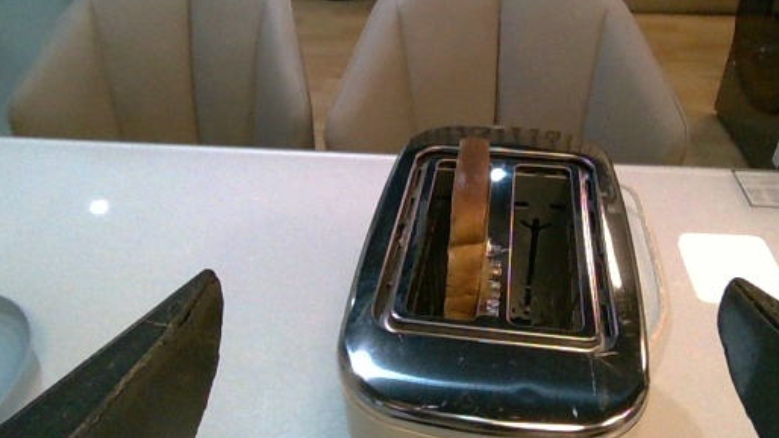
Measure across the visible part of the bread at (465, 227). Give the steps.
True span ≈ 2.0 cm
Edges: (450, 227), (488, 229)
Span in the image = √((488 - 450)² + (229 - 227)²) = 38 px
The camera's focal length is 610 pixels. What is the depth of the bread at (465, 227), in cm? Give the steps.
Depth = focal length × true span / span in the image = 610 × 2.0 / 38 = 32.1 cm
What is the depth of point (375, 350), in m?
0.283
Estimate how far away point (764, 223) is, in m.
0.653
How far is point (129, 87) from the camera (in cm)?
97.9
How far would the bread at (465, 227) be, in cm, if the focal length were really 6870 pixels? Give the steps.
Depth = focal length × true span / span in the image = 6870 × 2.0 / 38 = 361.6 cm
